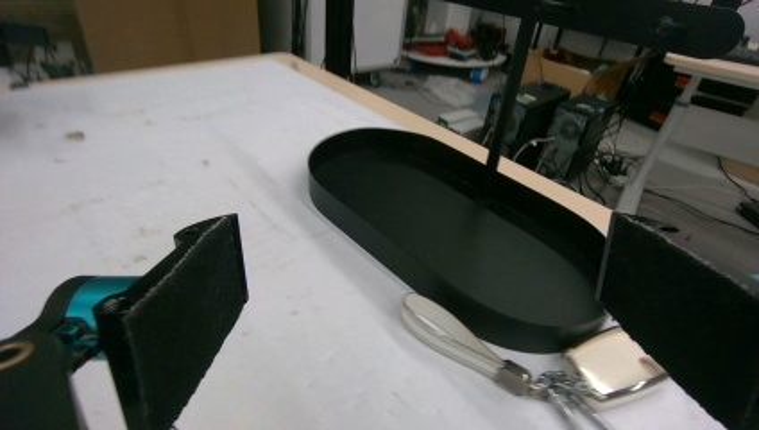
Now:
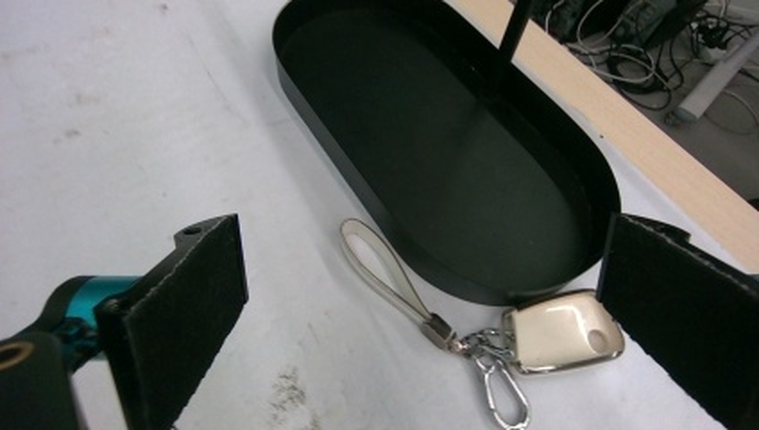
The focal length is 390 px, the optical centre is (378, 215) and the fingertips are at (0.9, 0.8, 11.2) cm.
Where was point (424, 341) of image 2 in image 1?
[502, 393]
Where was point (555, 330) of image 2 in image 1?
[611, 361]
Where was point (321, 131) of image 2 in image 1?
[361, 229]
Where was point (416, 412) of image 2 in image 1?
out of view
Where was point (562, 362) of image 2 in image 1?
[629, 385]
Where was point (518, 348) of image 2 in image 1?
[587, 379]
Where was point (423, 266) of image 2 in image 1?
[479, 322]
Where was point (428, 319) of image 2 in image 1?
[503, 365]
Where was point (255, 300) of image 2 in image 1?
[336, 377]
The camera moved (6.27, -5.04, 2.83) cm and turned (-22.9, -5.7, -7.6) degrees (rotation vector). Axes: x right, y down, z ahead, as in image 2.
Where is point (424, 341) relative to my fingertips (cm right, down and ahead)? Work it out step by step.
Match in image 1: (502, 393)
Lens distortion: small
Corrected for the turn = (502, 393) rotated by (22.9, 5.7, 7.6) degrees = (518, 245)
Disparity in y = 245 - 341 = -96 px
Pixels from centre = 245 - 215 = 30 px
Depth = (focal length · move down - pixels from centre · move ahead) / disparity = (390 · (-5.04) - 30 · 2.83) / (-96) = (-1965.6 - 84.9) / (-96) = -2050.5 / (-96) = 21.4 cm
Right of the camera = (x - centre x) · depth / focal length = (424 - 378) · 21.4 / 390 = 2.5 cm
Down from the camera = (y - centre y) · depth / focal length = (341 - 215) · 21.4 / 390 = 6.9 cm
Offset = (right, down, depth) - fingertips = (2.5, 6.9, 21.4) - (0.9, 0.8, 11.2) = (1.6, 6.1, 10.2) cm
Between the fingers? no
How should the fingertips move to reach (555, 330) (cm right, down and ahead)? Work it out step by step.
Match in image 1: (611, 361)
Lens distortion: small
Corrected for the turn = (611, 361) rotated by (22.9, 5.7, 7.6) degrees = (634, 234)
Disparity in y = 234 - 330 = -96 px
Pixels from centre = 234 - 215 = 19 px
Depth = (focal length · move down - pixels from centre · move ahead) / disparity = (390 · (-5.04) - 19 · 2.83) / (-96) = (-1965.6 - 53.77) / (-96) = -2019.37 / (-96) = 21.0 cm
Right of the camera ≈ 9.7 cm
Down from the camera ≈ 6.2 cm
Offset = (right, down, depth) - fingertips = (9.7, 6.2, 21.0) - (0.9, 0.8, 11.2) = (8.8, 5.4, 9.8) cm
Between the fingers? no
